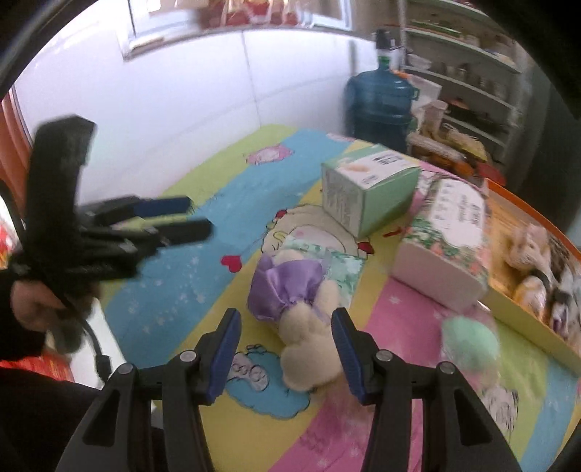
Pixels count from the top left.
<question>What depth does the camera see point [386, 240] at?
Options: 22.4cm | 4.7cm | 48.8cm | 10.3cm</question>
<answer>22.4cm</answer>
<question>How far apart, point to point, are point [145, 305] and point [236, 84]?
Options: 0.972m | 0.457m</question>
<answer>0.457m</answer>
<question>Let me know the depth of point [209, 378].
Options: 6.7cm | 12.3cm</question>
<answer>6.7cm</answer>
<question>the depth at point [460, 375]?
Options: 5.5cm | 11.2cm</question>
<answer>5.5cm</answer>
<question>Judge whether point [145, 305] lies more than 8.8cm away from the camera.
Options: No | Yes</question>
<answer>Yes</answer>
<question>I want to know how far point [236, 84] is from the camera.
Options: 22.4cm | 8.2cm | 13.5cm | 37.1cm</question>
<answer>37.1cm</answer>
